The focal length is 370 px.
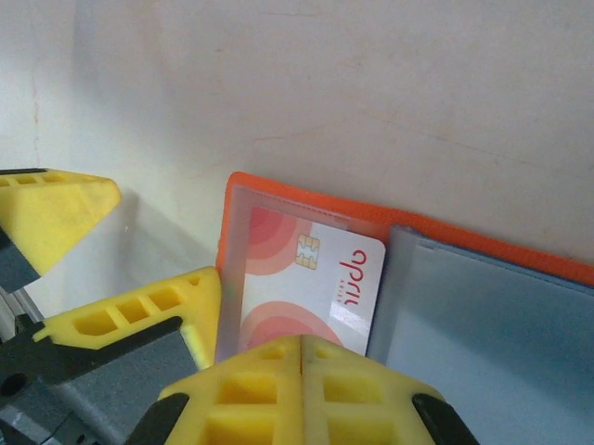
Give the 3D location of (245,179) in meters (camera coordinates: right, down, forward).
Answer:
(-0.021, -0.018, 0.155)

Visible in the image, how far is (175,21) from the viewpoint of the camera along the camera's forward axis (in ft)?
0.581

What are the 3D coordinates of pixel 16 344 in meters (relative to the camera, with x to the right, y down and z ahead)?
(-0.076, 0.033, 0.098)

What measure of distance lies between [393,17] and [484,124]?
4.4 centimetres

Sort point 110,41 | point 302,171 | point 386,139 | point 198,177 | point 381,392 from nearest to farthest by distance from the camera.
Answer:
1. point 381,392
2. point 386,139
3. point 302,171
4. point 198,177
5. point 110,41

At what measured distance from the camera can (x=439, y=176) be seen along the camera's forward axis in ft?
0.358

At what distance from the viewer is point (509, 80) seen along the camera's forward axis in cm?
9.5

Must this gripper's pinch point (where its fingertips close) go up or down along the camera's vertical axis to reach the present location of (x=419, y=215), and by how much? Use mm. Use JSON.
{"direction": "up", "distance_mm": 36}

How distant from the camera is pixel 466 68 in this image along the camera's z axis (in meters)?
0.101

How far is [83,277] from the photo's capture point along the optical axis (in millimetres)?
289

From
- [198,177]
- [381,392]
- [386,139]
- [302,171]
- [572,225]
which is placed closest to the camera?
[381,392]

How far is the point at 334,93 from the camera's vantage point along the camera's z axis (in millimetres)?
128

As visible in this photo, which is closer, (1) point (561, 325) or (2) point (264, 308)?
(1) point (561, 325)

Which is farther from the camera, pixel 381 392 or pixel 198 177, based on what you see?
pixel 198 177

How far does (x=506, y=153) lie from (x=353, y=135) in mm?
48

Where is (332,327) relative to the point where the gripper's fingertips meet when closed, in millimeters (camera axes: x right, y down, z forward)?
(12, 3, 34)

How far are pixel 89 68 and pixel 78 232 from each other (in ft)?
0.377

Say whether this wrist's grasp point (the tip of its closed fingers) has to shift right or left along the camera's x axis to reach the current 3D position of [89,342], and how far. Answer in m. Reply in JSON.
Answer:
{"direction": "left", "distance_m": 0.059}

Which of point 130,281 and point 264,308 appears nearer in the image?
point 264,308

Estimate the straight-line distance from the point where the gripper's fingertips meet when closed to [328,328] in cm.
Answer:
3.7

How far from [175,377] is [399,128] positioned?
108mm

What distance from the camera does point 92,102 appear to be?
243 millimetres

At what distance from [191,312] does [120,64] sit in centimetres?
17.1

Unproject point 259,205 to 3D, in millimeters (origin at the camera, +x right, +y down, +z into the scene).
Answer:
(-14, -7, 141)

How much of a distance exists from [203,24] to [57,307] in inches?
11.99

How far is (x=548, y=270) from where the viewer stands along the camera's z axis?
0.094 meters

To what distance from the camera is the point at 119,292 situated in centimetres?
25.3
